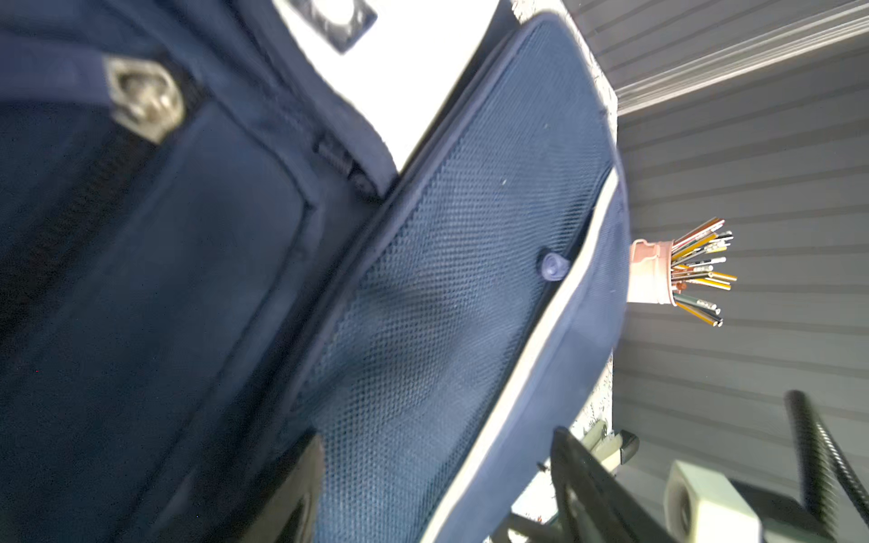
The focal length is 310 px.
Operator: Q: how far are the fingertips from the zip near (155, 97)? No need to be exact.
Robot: 11 centimetres.
